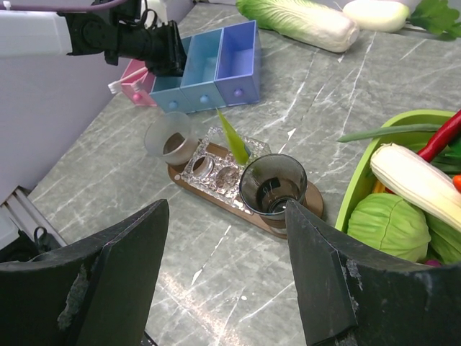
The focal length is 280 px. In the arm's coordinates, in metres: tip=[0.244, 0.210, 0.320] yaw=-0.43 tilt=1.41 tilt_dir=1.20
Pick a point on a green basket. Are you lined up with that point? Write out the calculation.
Green basket: pixel (361, 185)
Going straight down, the gripper lands at: (306, 287)
Error right in the image ≈ 0.094 m
Error up in the image ≈ 0.115 m
Image right, in the arm's axes = (cos(yaw), sin(yaw)) = (cos(-0.43), sin(-0.43)) = (0.909, -0.417)
Image up, in the arm's axes = (-sin(yaw), cos(yaw)) = (0.417, 0.909)
Move = error right × image right + error up × image up = 0.094 × (0.909, -0.417) + 0.115 × (0.417, 0.909) = (0.133, 0.065) m
New position = tip + move = (0.244, 0.210) + (0.133, 0.065) = (0.377, 0.275) m
Distance to move = √(0.133² + 0.065²) = 0.148 m
Lined up (within 0.02 m)? 0.148 ≥ 0.02, so no
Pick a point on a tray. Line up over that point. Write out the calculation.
Tray: pixel (314, 201)
Going straight down, the gripper lands at: (306, 287)
Error right in the image ≈ 0.029 m
Error up in the image ≈ 0.117 m
Image right, in the arm's axes = (cos(yaw), sin(yaw)) = (cos(-0.43), sin(-0.43)) = (0.909, -0.417)
Image up, in the arm's axes = (-sin(yaw), cos(yaw)) = (0.417, 0.909)
Move = error right × image right + error up × image up = 0.029 × (0.909, -0.417) + 0.117 × (0.417, 0.909) = (0.075, 0.094) m
New position = tip + move = (0.244, 0.210) + (0.075, 0.094) = (0.319, 0.304) m
Distance to move = √(0.075² + 0.094²) = 0.120 m
Lined up before moving (within 0.02 m)? 0.120 ≥ 0.02, so no
